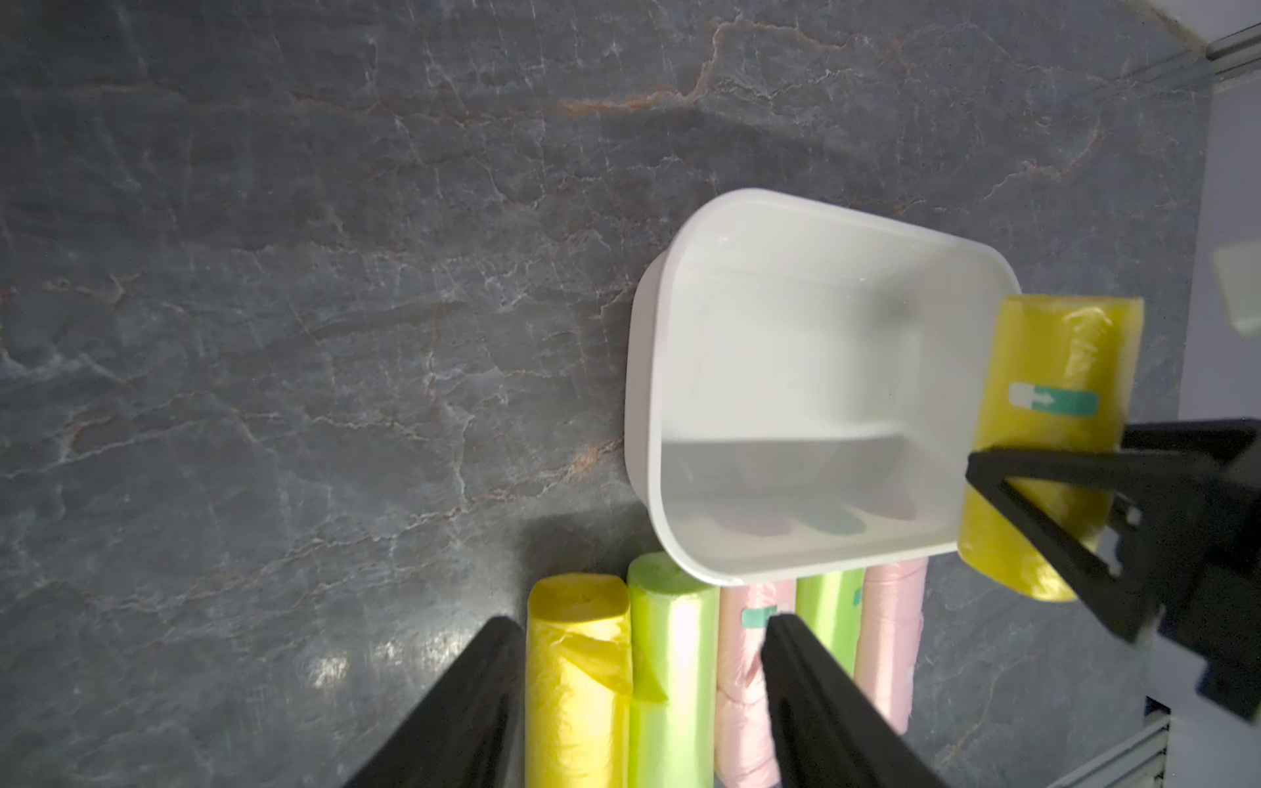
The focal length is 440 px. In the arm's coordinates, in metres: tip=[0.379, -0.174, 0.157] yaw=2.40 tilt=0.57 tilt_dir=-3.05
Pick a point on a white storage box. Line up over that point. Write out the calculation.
White storage box: at (812, 316)
Going straight down, the gripper lands at: (524, 481)
Gap right in the image: about 0.181 m
Gap up in the image: about 0.084 m
Image right, in the arm's axes = (cos(yaw), sin(yaw)) = (cos(2.40), sin(2.40)) = (-0.737, 0.675)
Image up, in the arm's axes = (-sin(yaw), cos(yaw)) = (-0.675, -0.737)
Move = gap right * image right + gap up * image up = 0.181 * (-0.737, 0.675) + 0.084 * (-0.675, -0.737) = (-0.190, 0.060) m
Target = tip + move = (0.379, -0.174) + (-0.190, 0.060) = (0.189, -0.114) m
Distance to move = sqrt((-0.190)^2 + 0.060^2) = 0.199 m
Lined up before the move (within 0.02 m)? 0.199 >= 0.02, so no
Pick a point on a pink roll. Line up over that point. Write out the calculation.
Pink roll: at (890, 630)
Going straight down, the gripper lands at: (524, 481)
Gap right in the image: about 0.216 m
Gap up in the image: about -0.101 m
Image right, in the arm's axes = (cos(yaw), sin(yaw)) = (cos(2.40), sin(2.40)) = (-0.737, 0.675)
Image up, in the arm's axes = (-sin(yaw), cos(yaw)) = (-0.675, -0.737)
Move = gap right * image right + gap up * image up = 0.216 * (-0.737, 0.675) + (-0.101) * (-0.675, -0.737) = (-0.091, 0.220) m
Target = tip + move = (0.379, -0.174) + (-0.091, 0.220) = (0.288, 0.046) m
Distance to move = sqrt((-0.091)^2 + 0.220^2) = 0.238 m
Lined up before the move (within 0.02 m)? 0.238 >= 0.02, so no
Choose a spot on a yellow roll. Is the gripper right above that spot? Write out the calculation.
Yellow roll: at (1066, 343)
Going straight down, the gripper lands at: (524, 481)
Gap right in the image: about 0.202 m
Gap up in the image: about 0.063 m
Image right, in the arm's axes = (cos(yaw), sin(yaw)) = (cos(2.40), sin(2.40)) = (-0.737, 0.675)
Image up, in the arm's axes = (-sin(yaw), cos(yaw)) = (-0.675, -0.737)
Move = gap right * image right + gap up * image up = 0.202 * (-0.737, 0.675) + 0.063 * (-0.675, -0.737) = (-0.191, 0.090) m
Target = tip + move = (0.379, -0.174) + (-0.191, 0.090) = (0.188, -0.084) m
Distance to move = sqrt((-0.191)^2 + 0.090^2) = 0.211 m
Lined up (within 0.02 m)? 0.211 >= 0.02, so no
